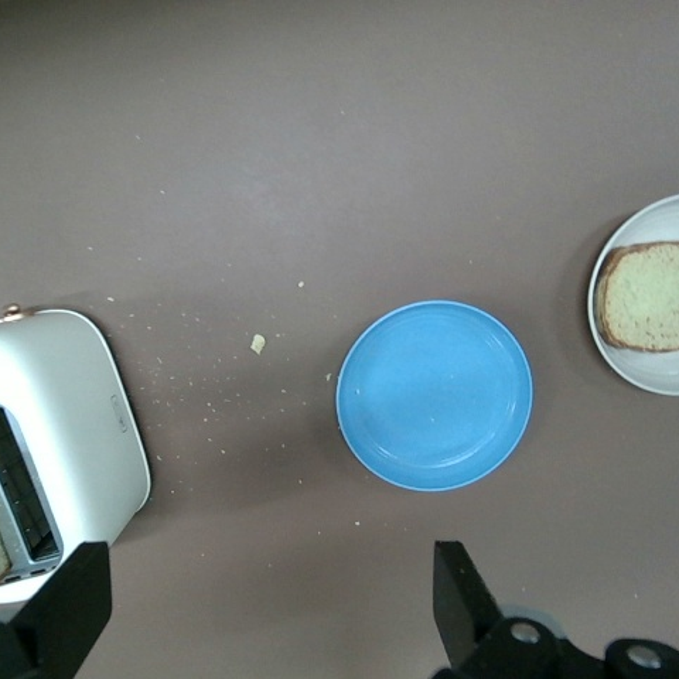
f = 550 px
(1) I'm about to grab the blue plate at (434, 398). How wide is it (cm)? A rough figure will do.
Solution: 20 cm
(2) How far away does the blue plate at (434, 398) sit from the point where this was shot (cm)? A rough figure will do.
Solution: 57 cm
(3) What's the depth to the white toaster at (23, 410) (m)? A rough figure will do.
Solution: 0.42 m
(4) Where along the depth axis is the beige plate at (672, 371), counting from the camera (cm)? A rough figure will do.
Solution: 56 cm
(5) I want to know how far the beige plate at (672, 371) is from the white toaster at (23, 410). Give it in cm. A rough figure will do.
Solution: 61 cm
